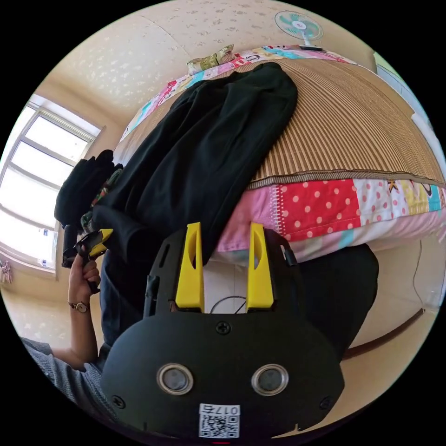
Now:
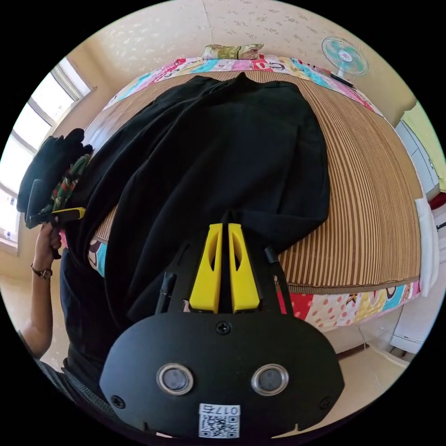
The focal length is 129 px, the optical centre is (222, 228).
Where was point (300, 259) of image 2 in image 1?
[323, 154]
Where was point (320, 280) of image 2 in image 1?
[350, 167]
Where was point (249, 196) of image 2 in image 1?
[263, 127]
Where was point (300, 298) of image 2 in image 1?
[341, 184]
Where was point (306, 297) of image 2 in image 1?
[347, 183]
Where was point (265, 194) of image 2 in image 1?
[274, 124]
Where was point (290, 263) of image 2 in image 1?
[316, 158]
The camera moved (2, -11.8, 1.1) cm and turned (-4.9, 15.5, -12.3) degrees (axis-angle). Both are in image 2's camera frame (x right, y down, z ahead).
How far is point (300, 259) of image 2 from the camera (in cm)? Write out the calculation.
Match in image 1: (323, 154)
Lens distortion: too large to triangulate
Estimated depth ≈ 13.7 cm
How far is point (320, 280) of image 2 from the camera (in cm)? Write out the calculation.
Match in image 1: (350, 167)
Lens distortion: too large to triangulate
Estimated depth ≈ 12.6 cm
